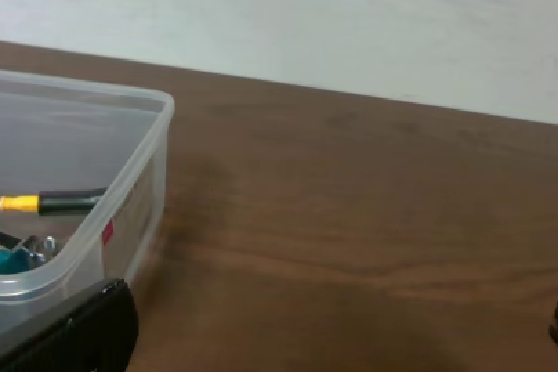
distance, fingertips to the container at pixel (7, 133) ... 34.2 cm
the screwdriver sideways distance from gripper ... Left by 19.7 cm
the screwdriver offset from the fingertips along pointing direction ... 19.8 cm
